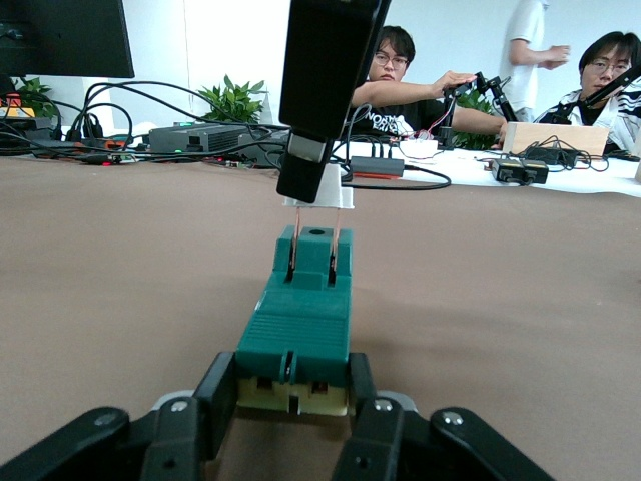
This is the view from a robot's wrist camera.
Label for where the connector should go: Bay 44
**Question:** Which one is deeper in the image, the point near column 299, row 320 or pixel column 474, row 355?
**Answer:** I'd go with pixel column 474, row 355.

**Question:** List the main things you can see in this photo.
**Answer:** Gripper, connector, plug, table, cables, monitor, plants, people

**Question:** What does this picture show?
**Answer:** A black gripper holds a connector up to a plug with metal prongs above a table, with cables, equipment and people in the background.

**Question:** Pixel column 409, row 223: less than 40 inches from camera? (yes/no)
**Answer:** yes

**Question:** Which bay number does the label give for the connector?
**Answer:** The label says the connector should go in bay 44.

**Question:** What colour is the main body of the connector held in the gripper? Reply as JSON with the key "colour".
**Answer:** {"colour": "green"}

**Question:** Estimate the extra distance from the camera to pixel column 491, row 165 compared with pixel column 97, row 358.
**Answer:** 26.4 inches.

